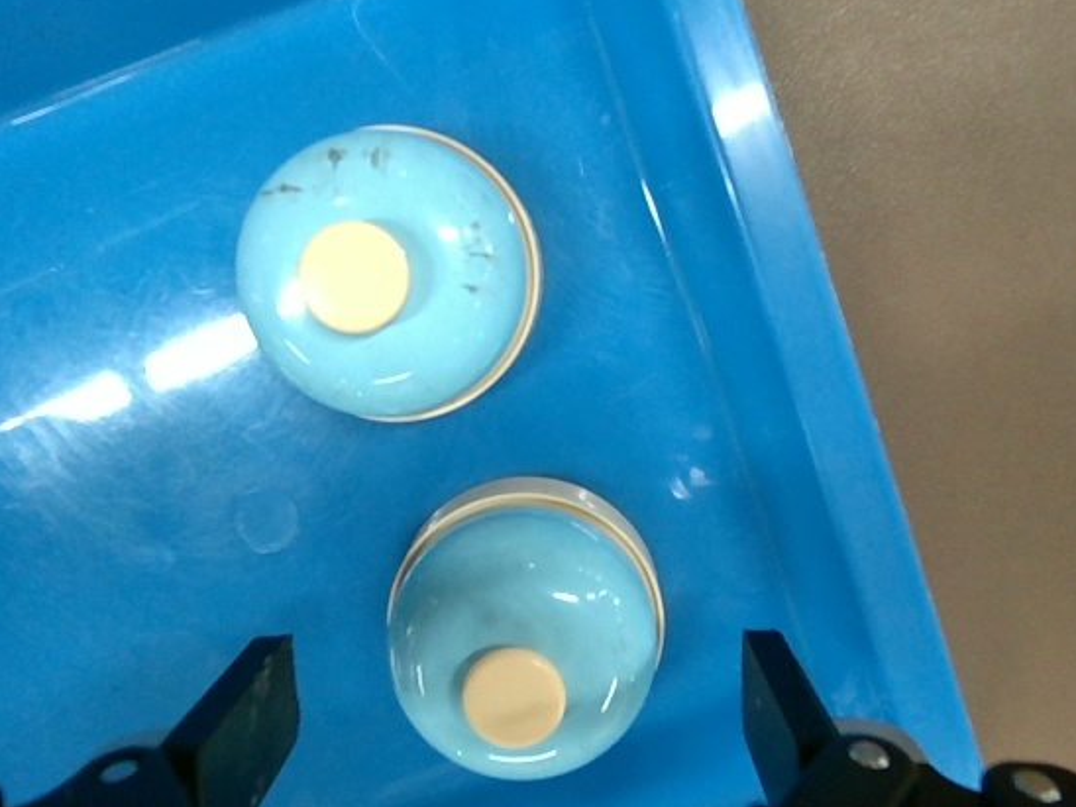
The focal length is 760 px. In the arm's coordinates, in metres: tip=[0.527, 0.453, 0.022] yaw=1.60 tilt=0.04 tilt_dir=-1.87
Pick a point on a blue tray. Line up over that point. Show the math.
Blue tray: pixel (142, 52)
Where the gripper would land: (518, 646)
Offset right in the picture: about -0.083 m
Offset up in the picture: about 0.130 m
Picture right, in the arm's axes = (cos(yaw), sin(yaw)) = (cos(1.60), sin(1.60)) = (-0.029, 1.000)
Picture up, in the arm's axes = (-sin(yaw), cos(yaw)) = (-1.000, -0.029)
Move = offset right * picture right + offset up * picture up = -0.083 * (-0.029, 1.000) + 0.130 * (-1.000, -0.029) = (-0.128, -0.087) m
Target = tip + move = (0.527, 0.453) + (-0.128, -0.087) = (0.399, 0.366) m
Distance to move = sqrt((-0.128)^2 + (-0.087)^2) = 0.155 m
Lined up already (within 0.02 m)? 0.155 >= 0.02, so no
